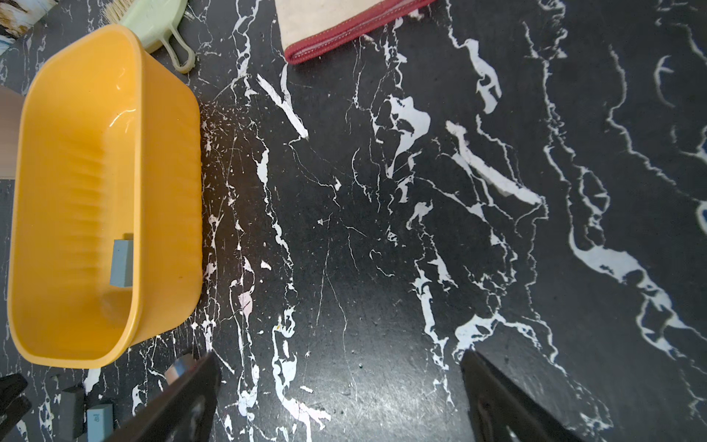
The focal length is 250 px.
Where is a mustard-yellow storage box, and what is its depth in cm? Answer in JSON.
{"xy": [172, 199], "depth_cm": 19.5}
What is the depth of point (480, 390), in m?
0.086
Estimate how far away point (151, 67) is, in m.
0.191
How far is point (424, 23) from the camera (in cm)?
18.2
